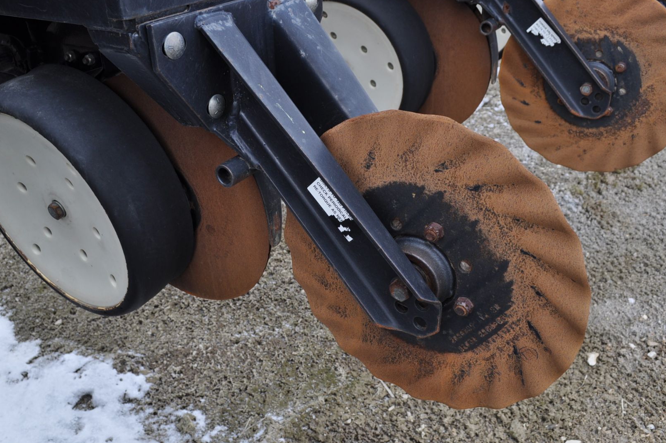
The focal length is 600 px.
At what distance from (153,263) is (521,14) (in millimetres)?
1158

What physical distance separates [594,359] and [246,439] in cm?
86

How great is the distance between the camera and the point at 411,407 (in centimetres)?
135

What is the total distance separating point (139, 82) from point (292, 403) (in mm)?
813

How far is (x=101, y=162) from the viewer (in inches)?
37.7

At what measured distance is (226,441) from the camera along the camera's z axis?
1.28 meters

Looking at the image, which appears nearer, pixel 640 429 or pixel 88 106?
pixel 88 106

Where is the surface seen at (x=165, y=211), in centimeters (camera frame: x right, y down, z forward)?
(-29, -2, 104)

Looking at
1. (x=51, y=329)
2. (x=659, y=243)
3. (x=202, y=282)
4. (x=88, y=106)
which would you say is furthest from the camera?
(x=659, y=243)

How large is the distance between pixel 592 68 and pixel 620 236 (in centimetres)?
56

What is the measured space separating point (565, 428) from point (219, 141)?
3.12 ft

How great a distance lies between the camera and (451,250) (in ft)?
2.63

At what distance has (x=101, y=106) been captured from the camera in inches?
40.1

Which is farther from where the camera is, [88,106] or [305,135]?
[88,106]

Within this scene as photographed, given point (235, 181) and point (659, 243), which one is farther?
point (659, 243)

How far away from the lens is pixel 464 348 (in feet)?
2.73

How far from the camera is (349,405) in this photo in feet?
4.47

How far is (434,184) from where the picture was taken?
0.79 meters

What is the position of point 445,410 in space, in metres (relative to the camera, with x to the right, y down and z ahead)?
(0.25, 0.42, 1.34)

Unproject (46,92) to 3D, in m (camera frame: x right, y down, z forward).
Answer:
(-0.48, -0.22, 1.00)

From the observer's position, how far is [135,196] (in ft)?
3.23

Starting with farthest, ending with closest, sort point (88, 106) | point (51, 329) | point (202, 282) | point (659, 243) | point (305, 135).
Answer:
point (659, 243) > point (51, 329) > point (202, 282) > point (88, 106) > point (305, 135)

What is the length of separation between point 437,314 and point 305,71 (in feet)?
1.41
